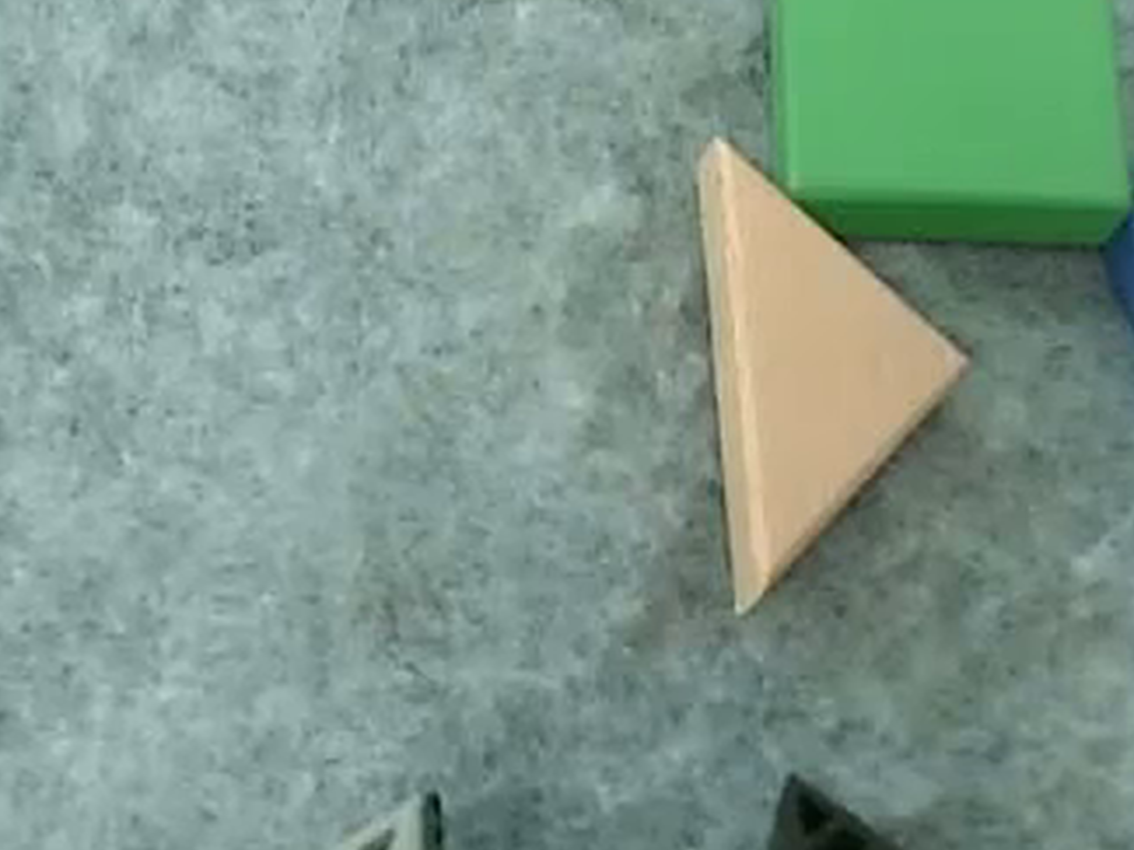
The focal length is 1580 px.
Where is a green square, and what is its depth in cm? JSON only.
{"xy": [946, 78], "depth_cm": 16.1}
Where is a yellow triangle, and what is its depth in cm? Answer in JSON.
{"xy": [827, 365], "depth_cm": 15.3}
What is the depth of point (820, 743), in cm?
15.4
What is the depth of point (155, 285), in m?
0.158
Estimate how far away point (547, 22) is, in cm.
16.9
